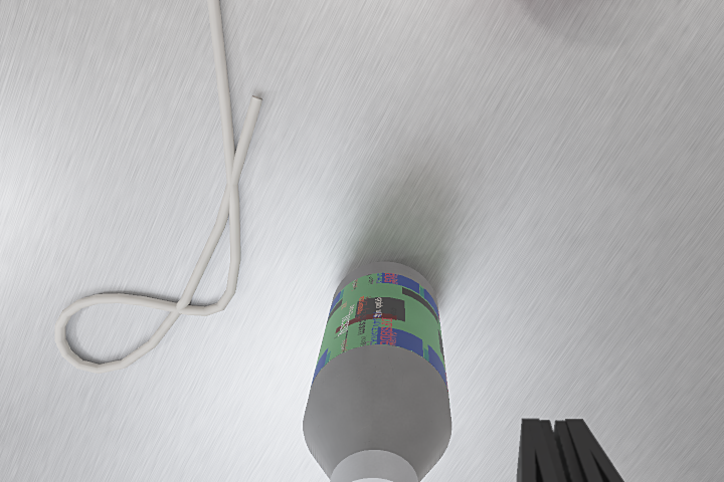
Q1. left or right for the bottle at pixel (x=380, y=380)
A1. left

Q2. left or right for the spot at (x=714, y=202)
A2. right

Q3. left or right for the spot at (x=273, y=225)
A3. left

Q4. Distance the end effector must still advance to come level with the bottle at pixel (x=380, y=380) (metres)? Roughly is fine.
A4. 0.10 m

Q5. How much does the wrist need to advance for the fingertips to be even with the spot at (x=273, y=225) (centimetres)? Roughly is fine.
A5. 21 cm

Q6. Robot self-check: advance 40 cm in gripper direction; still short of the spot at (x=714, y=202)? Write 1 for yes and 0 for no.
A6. 0

